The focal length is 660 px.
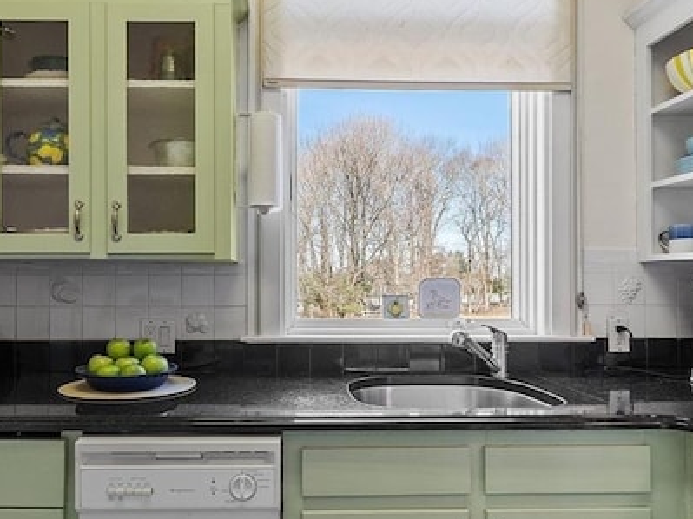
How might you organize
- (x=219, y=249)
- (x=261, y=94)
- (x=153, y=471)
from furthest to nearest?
(x=261, y=94) > (x=219, y=249) > (x=153, y=471)

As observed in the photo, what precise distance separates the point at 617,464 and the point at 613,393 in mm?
339

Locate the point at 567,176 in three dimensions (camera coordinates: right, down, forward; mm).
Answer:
(795, -301, 2406)

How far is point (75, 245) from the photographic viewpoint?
1.92m

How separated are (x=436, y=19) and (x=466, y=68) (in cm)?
20

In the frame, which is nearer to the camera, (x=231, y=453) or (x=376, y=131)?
(x=231, y=453)

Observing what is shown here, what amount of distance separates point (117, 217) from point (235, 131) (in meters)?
0.45

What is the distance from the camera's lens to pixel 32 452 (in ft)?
5.08

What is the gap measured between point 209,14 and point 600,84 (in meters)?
1.40

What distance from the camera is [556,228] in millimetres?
2407

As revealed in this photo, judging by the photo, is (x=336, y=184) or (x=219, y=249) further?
(x=336, y=184)

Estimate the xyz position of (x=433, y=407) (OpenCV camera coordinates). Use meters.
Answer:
(0.29, 0.50, 2.22)

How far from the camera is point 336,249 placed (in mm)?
2418

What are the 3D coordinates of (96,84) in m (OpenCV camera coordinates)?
(-0.74, -0.52, 1.92)

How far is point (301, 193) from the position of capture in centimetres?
241

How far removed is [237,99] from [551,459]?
4.93ft

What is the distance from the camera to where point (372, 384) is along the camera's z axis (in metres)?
2.19

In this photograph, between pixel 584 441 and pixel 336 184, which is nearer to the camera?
pixel 584 441

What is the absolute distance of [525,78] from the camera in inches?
92.2

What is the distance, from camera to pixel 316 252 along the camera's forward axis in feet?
7.91

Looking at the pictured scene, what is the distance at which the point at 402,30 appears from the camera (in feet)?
7.56

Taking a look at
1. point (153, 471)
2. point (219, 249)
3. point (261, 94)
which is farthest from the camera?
point (261, 94)

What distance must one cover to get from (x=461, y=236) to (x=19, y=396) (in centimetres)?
156
